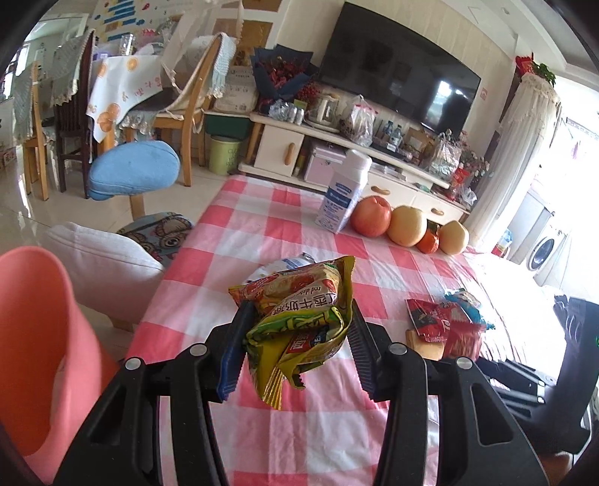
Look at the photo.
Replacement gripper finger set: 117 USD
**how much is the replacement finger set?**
The replacement finger set costs 117 USD.

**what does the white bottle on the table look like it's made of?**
Plastic

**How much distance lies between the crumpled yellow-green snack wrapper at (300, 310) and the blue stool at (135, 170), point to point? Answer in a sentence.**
From the crumpled yellow-green snack wrapper at (300, 310) to the blue stool at (135, 170) it is 57.2 cm.

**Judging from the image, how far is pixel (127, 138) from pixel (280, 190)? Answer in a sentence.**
Pixel (127, 138) and pixel (280, 190) are 119.3 cm apart.

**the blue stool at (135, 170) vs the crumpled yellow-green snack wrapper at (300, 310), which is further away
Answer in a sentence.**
Between the crumpled yellow-green snack wrapper at (300, 310) and the blue stool at (135, 170), the one that lies farther from the camera is the blue stool.

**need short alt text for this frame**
Gripper holding a snack wrapper over a checked tablecloth

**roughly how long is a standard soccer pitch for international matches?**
It's about 100 to 110 metres long.

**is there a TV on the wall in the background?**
Yes, there's a large dark TV on the wall.

